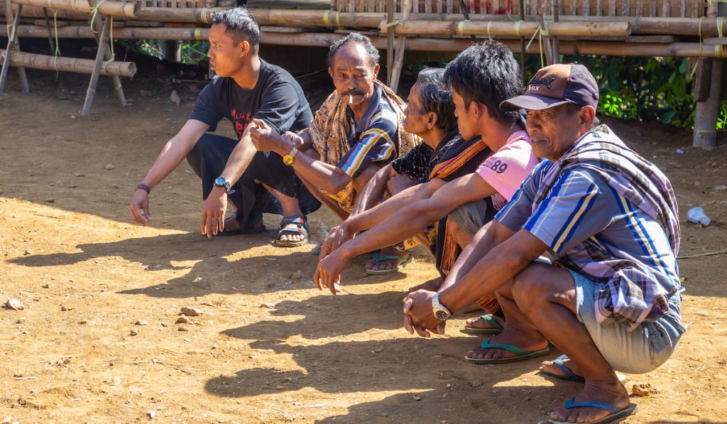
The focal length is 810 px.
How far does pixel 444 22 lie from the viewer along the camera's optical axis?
7094 millimetres

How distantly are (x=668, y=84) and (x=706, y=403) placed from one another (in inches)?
235

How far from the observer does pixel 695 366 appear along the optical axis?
2.96 m

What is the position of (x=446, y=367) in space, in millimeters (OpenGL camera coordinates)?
(313, -584, -3051)

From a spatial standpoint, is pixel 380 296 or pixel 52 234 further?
pixel 52 234

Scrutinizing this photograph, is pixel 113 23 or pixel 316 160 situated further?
pixel 113 23

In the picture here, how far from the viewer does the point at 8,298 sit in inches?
149

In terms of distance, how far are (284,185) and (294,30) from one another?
137 inches

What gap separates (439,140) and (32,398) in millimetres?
1956

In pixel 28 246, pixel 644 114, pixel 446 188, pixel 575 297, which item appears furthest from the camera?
pixel 644 114

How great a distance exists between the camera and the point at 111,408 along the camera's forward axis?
2693 mm

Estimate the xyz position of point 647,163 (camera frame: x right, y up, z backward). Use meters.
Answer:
(0.85, 0.14, -2.42)

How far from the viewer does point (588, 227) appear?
2385mm

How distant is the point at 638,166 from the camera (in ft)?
7.93

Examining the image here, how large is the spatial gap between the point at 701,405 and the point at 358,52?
7.89ft

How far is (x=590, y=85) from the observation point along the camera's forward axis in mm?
2543

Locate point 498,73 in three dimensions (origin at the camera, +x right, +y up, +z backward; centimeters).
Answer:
(50, 52, -304)

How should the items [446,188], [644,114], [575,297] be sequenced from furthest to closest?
[644,114]
[446,188]
[575,297]

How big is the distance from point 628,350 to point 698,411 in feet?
1.22

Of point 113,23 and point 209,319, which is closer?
point 209,319

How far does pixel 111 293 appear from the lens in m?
3.96

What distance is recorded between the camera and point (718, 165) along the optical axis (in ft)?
21.4

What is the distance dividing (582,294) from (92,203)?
426cm
